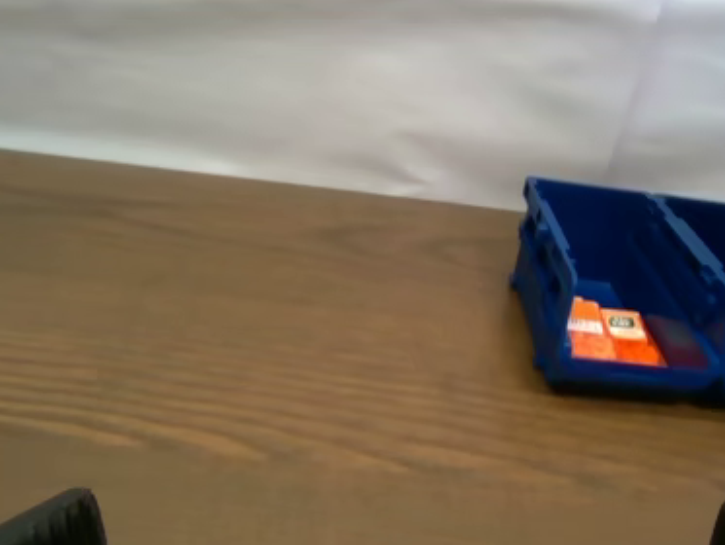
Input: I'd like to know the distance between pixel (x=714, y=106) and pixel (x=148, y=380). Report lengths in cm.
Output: 51.2 cm
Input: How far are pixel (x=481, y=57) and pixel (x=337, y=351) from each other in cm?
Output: 29.3 cm
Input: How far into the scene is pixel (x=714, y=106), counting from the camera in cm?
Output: 54.3 cm
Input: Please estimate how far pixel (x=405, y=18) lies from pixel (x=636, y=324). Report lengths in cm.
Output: 30.9 cm
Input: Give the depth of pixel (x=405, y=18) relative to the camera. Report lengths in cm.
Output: 52.7 cm
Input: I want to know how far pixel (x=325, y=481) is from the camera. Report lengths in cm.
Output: 31.1 cm
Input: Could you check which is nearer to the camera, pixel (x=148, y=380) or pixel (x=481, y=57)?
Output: pixel (x=148, y=380)
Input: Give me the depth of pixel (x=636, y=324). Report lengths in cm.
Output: 39.8 cm
